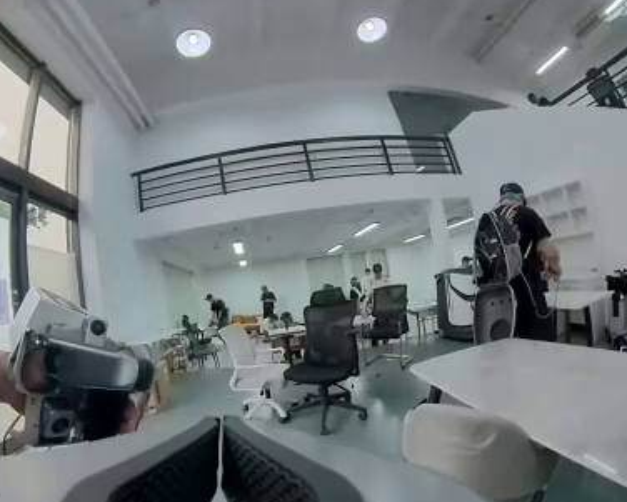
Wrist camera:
Q1. From the camera's viewpoint, is the point at (x=70, y=279) closer in than the point at (x=207, y=205)? Answer in JSON.
A1. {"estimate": true}

Q2. From the camera's viewpoint, is the point at (x=222, y=150) closer in than the point at (x=399, y=152)? Answer in JSON.
A2. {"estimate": true}

Q3. Guess how far the point at (x=247, y=89) is from the lens. [cm] Answer in JSON.
A3. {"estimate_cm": 446}

Q4. distance from camera to the point at (x=289, y=69)? [cm] Answer in JSON.
A4. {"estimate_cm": 433}

Q5. Distance of the point at (x=237, y=95) from the lens? [cm] Answer in JSON.
A5. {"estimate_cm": 448}

Q6. What is the true 3D distance from the point at (x=207, y=205) to the point at (x=289, y=69)? [cm] Answer in JSON.
A6. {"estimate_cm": 297}

